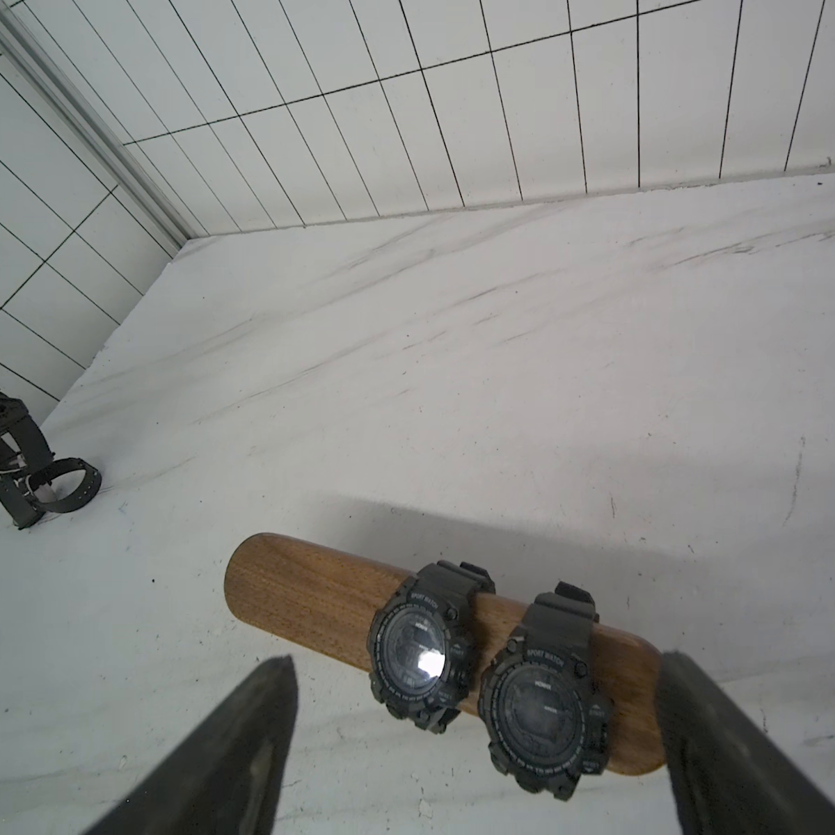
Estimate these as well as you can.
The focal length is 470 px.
- How far apart are the jaw tips and the black sport watch at x=423, y=651?
- 13.0 centimeters
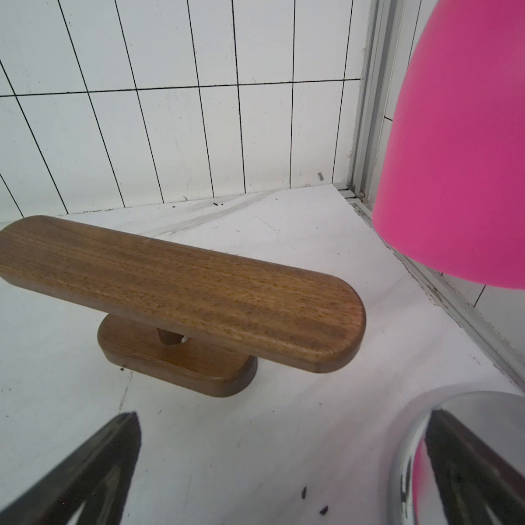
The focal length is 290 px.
- How far apart are the jaw tips and the stand at x=171, y=290?
- 10.4 centimeters
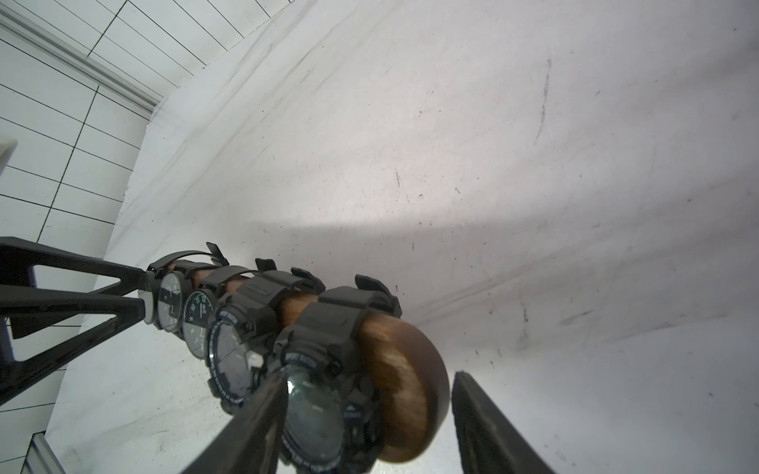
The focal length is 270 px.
- How far apart are the jaw tips and the sport watch at x=316, y=414?
- 2.2 centimeters
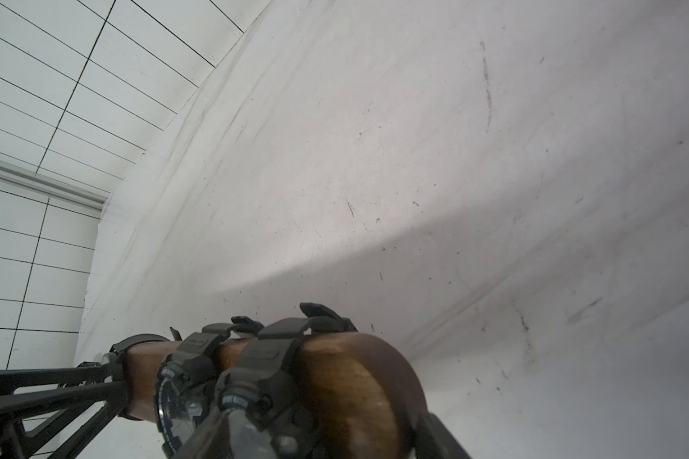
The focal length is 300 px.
- How far apart are the jaw tips and the end watch at x=276, y=436?
- 1.7 centimeters
